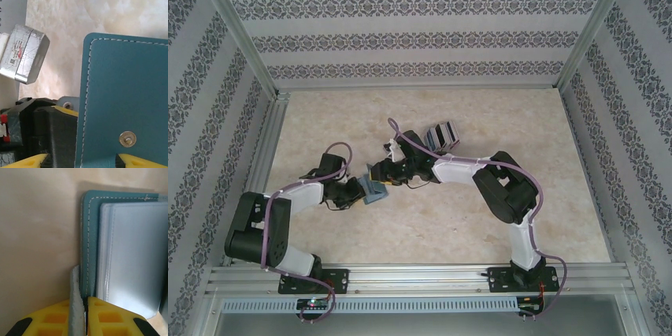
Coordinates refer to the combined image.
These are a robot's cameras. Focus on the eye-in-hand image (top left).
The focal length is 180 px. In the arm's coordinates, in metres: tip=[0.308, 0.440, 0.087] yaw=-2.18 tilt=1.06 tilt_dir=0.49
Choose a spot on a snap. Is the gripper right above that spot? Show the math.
Snap: at (128, 139)
Where the gripper would land: (83, 162)
Error right in the picture ≈ 0.017 m
Error up in the picture ≈ 0.014 m
Picture right, in the arm's axes = (cos(yaw), sin(yaw)) = (cos(-2.18), sin(-2.18)) = (-0.572, -0.820)
Picture up, in the arm's axes = (-sin(yaw), cos(yaw)) = (0.820, -0.572)
Move = error right × picture right + error up × picture up = 0.017 × (-0.572, -0.820) + 0.014 × (0.820, -0.572) = (0.002, -0.022) m
Goal = tip + move = (0.308, 0.440) + (0.002, -0.022) = (0.310, 0.418) m
Distance to move = √(0.002² + (-0.022)²) = 0.022 m
Lined up (within 0.02 m)? 0.022 ≥ 0.02, so no
